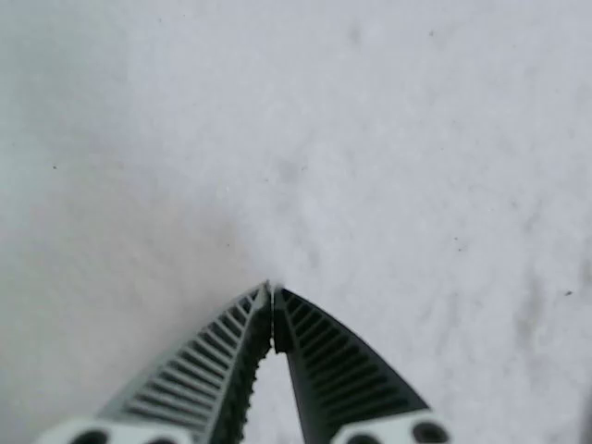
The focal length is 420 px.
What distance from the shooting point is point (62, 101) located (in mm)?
165

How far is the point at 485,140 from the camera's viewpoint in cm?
15.5

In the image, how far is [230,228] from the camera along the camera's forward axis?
0.517 feet

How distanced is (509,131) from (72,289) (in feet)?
0.57

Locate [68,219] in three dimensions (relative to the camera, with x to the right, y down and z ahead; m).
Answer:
(-0.087, -0.001, 0.162)

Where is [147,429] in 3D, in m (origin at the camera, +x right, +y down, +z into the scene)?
(-0.026, 0.036, 0.073)

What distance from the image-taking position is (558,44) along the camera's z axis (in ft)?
0.51

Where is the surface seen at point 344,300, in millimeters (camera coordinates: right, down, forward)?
(18, 28, 153)

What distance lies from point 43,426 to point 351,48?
0.18 m

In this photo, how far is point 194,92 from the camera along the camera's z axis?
6.40 inches

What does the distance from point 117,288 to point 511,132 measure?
158mm

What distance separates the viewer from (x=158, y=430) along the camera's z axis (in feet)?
0.24

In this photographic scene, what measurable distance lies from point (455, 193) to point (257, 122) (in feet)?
0.26

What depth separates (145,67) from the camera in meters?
0.16

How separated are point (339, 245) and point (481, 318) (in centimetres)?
5.7

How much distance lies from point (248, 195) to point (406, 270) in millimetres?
65

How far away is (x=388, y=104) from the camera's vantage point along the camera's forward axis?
15.8 centimetres

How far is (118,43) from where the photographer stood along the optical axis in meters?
0.17
